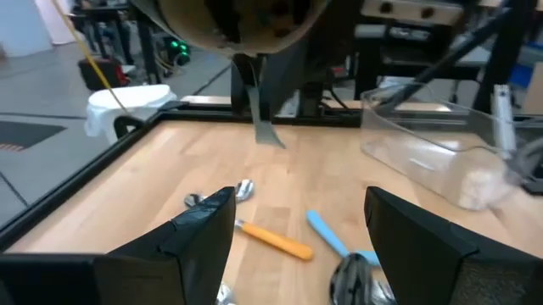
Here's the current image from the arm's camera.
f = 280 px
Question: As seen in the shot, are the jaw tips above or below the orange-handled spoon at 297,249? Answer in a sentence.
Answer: The jaw tips appear above the orange-handled spoon at 297,249 in the shot.

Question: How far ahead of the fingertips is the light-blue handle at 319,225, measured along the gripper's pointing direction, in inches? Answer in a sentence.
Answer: The light-blue handle at 319,225 lies ahead of the gripper tips, along the gripper axis, by 8.3 in.

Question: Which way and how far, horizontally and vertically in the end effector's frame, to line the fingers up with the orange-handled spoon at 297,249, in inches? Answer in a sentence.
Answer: To center the orange-handled spoon at 297,249 on the tool axis, the gripper moves 0.7 in right and 6.5 in down.

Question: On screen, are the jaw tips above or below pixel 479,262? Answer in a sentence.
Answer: The jaw tips appear above pixel 479,262 in the picture.

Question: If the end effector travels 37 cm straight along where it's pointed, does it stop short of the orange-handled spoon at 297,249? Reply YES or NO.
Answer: NO

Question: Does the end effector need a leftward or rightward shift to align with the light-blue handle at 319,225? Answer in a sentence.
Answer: To line up with the light-blue handle at 319,225, the gripper must shift right.

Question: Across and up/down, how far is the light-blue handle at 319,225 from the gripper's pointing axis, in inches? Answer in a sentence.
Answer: To line the gripper up with the light-blue handle at 319,225 in its own frame, it should move 1.9 in right and 6.1 in down.

